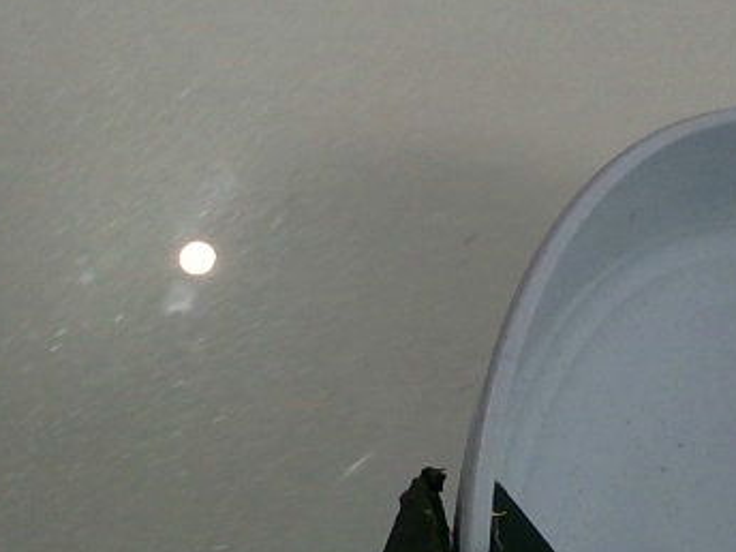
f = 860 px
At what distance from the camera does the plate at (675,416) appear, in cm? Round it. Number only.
14
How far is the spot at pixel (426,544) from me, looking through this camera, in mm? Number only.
82
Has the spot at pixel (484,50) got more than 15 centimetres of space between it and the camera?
yes
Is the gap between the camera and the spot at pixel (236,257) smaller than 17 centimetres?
no
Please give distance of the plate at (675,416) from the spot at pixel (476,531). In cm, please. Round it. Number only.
7
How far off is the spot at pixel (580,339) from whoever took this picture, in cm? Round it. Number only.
13
